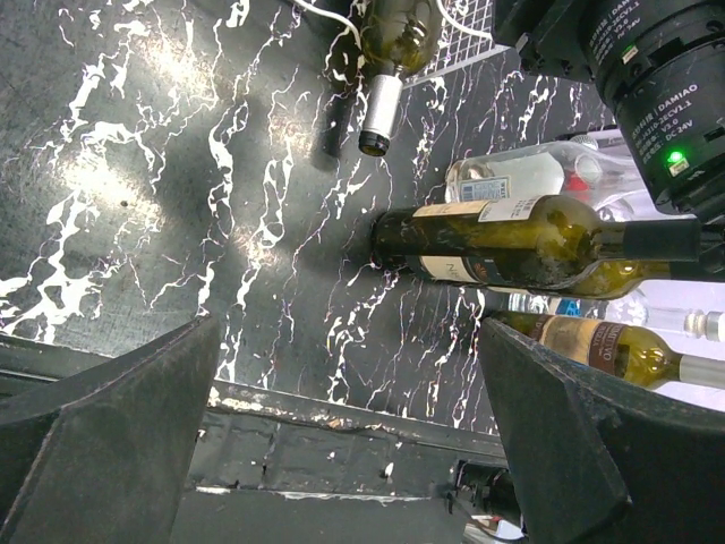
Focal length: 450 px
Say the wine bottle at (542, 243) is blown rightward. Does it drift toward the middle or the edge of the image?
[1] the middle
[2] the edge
[2]

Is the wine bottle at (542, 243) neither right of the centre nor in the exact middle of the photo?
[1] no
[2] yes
[1]

